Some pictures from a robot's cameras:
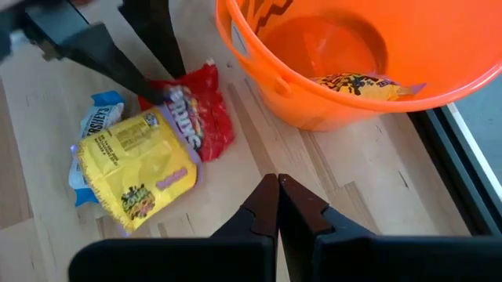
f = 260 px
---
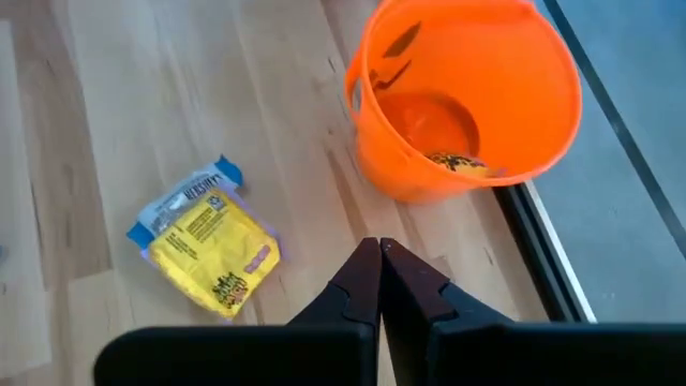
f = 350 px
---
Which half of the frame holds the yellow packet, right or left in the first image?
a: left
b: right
a
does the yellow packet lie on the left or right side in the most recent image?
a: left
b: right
a
